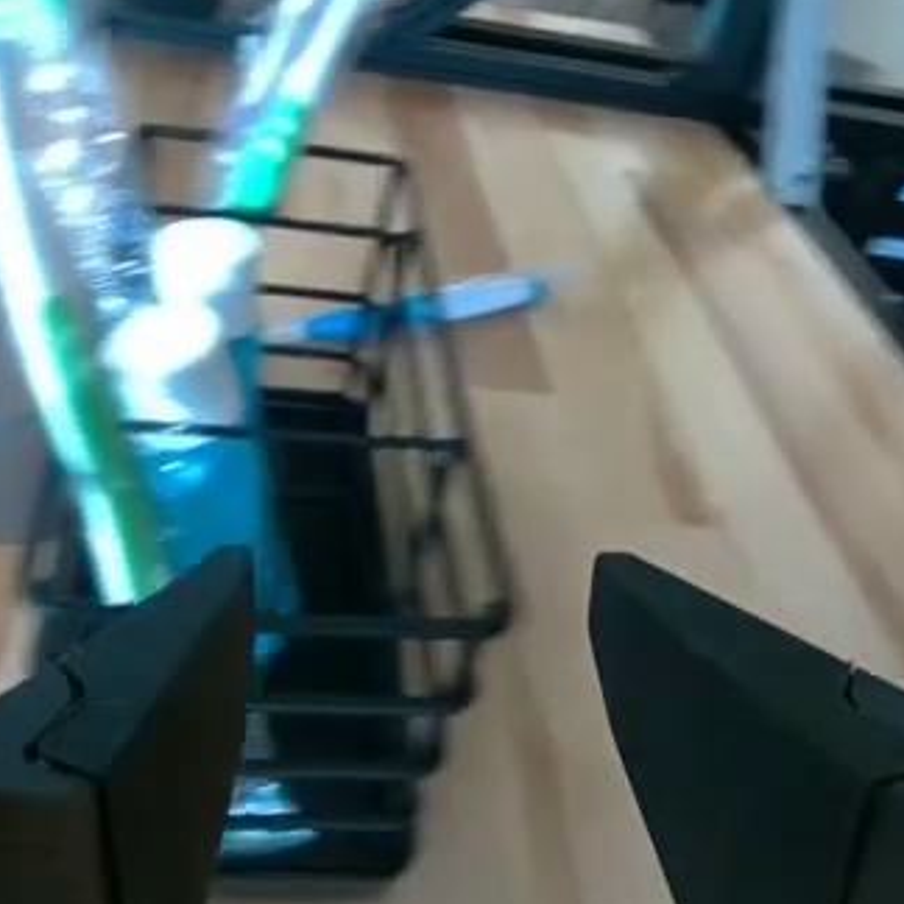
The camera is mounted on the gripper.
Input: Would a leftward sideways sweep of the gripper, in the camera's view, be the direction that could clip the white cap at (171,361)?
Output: yes
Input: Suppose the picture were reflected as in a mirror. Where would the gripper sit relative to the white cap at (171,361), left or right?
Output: left
